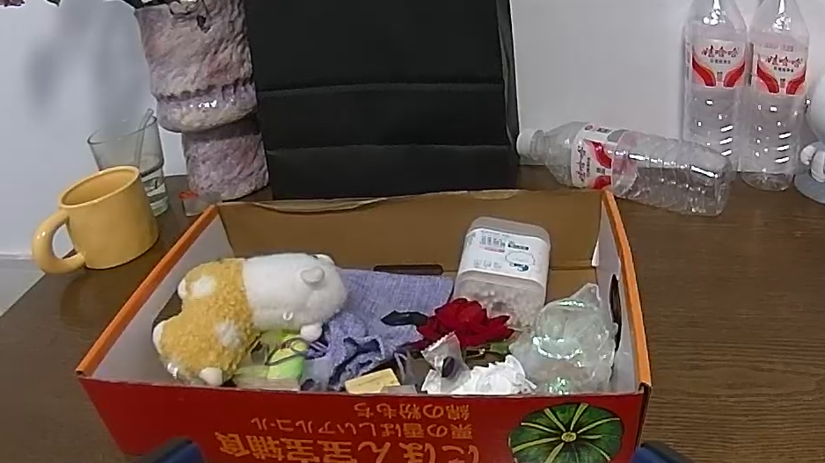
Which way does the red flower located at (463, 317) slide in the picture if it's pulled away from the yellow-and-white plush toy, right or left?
Right.

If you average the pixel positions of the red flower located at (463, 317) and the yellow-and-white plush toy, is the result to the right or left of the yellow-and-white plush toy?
Right.

